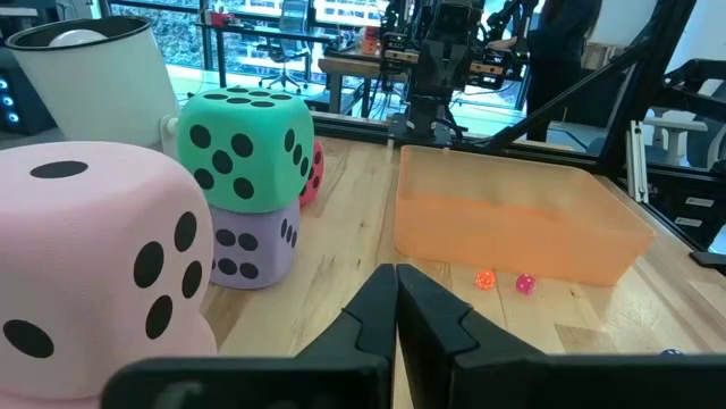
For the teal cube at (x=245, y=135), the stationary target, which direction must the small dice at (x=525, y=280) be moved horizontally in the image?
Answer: left
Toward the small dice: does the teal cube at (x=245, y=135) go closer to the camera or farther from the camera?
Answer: farther
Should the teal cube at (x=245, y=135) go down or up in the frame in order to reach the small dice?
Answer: down
